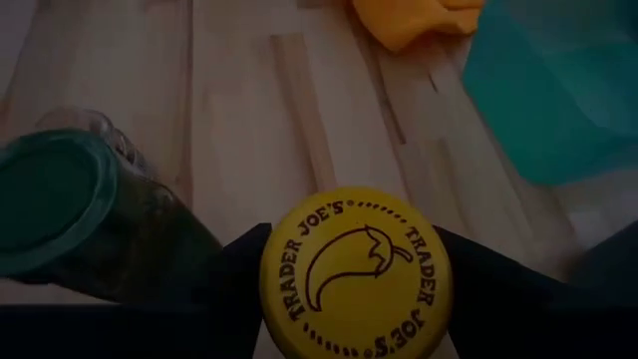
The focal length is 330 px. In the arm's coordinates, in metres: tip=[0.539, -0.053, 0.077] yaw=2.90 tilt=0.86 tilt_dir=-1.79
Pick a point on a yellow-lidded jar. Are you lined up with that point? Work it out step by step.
Yellow-lidded jar: at (356, 271)
Spot straight below the gripper: (352, 236)
Gap right in the picture ≈ -0.002 m
Gap up in the picture ≈ -0.018 m
Picture right, in the arm's axes = (cos(yaw), sin(yaw)) = (cos(2.90), sin(2.90)) = (-0.971, 0.239)
Picture up, in the arm's axes = (-sin(yaw), cos(yaw)) = (-0.239, -0.971)
Move = gap right × picture right + gap up × picture up = -0.002 × (-0.971, 0.239) + (-0.018) × (-0.239, -0.971) = (0.006, 0.017) m
Goal = tip + move = (0.539, -0.053) + (0.006, 0.017) = (0.545, -0.036) m
Distance to move = √(0.006² + 0.017²) = 0.018 m
Lined up (within 0.02 m)? 0.018 < 0.02, so yes
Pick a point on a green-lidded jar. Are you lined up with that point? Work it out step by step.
Green-lidded jar: at (50, 199)
Spot straight below the gripper: (352, 236)
Gap right in the picture ≈ -0.085 m
Gap up in the picture ≈ 0.002 m
Picture right, in the arm's axes = (cos(yaw), sin(yaw)) = (cos(2.90), sin(2.90)) = (-0.971, 0.239)
Picture up, in the arm's axes = (-sin(yaw), cos(yaw)) = (-0.239, -0.971)
Move = gap right × picture right + gap up × picture up = -0.085 × (-0.971, 0.239) + 0.002 × (-0.239, -0.971) = (0.082, -0.022) m
Goal = tip + move = (0.539, -0.053) + (0.082, -0.022) = (0.621, -0.075) m
Distance to move = √(0.082² + (-0.022)²) = 0.085 m
Lined up (within 0.02 m)? 0.085 ≥ 0.02, so no
